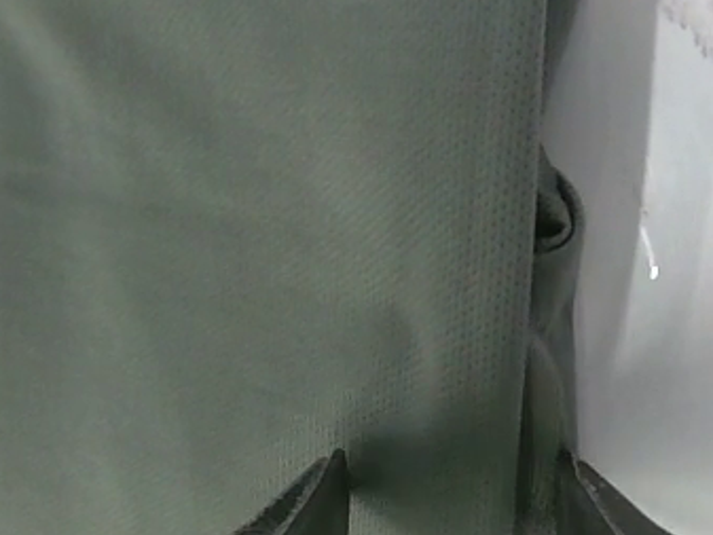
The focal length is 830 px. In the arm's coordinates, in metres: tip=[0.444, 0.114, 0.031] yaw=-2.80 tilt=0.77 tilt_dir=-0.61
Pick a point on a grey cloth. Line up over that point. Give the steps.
Grey cloth: at (170, 170)
Going straight down, the gripper lands at: (448, 482)
Offset right in the picture ≈ -0.061 m
Offset up in the picture ≈ 0.055 m
Picture right, in the arm's axes = (cos(yaw), sin(yaw)) = (cos(-2.80), sin(-2.80)) = (-0.942, -0.335)
Picture up, in the arm's axes = (-sin(yaw), cos(yaw)) = (0.335, -0.942)
Move = offset right * picture right + offset up * picture up = -0.061 * (-0.942, -0.335) + 0.055 * (0.335, -0.942) = (0.076, -0.031) m
Target = tip + move = (0.444, 0.114) + (0.076, -0.031) = (0.520, 0.083) m
Length of the move = sqrt(0.076^2 + (-0.031)^2) = 0.082 m
Lined up to begin with (within 0.02 m)? 0.082 >= 0.02, so no
